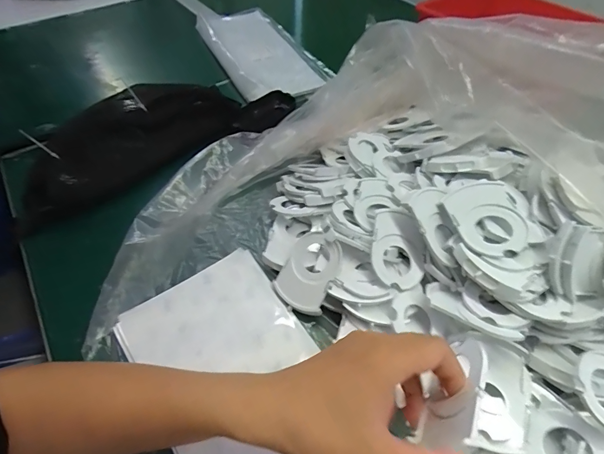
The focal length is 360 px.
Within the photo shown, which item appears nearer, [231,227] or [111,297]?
[111,297]

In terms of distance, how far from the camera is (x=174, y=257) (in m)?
0.39

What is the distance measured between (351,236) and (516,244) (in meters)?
0.14

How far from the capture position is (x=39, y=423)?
242 mm

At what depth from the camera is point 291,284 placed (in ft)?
1.17

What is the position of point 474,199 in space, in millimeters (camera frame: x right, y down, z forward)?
(161, -25, 335)

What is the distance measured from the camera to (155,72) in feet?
3.13

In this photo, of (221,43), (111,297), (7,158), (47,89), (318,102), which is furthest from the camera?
(47,89)

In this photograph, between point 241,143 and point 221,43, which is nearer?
point 241,143

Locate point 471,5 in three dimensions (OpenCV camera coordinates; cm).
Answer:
(30.6, -39.9, 64.9)

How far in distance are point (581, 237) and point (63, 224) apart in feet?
1.73

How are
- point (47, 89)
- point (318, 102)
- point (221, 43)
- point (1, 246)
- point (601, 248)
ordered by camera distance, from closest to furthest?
point (601, 248), point (318, 102), point (221, 43), point (47, 89), point (1, 246)

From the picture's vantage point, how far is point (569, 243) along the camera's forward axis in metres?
0.29

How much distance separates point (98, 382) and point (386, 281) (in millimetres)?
243

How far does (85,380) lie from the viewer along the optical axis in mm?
255

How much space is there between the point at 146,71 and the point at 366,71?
66.1 centimetres

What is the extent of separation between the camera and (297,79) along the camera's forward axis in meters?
0.63

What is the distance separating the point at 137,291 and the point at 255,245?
0.430ft

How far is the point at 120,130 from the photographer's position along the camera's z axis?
0.49 m

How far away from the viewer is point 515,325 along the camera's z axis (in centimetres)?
28.9

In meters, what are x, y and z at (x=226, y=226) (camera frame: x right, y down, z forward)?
(-0.088, 0.000, 0.422)

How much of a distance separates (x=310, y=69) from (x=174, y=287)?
47.5 centimetres

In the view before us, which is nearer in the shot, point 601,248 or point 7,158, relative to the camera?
point 601,248
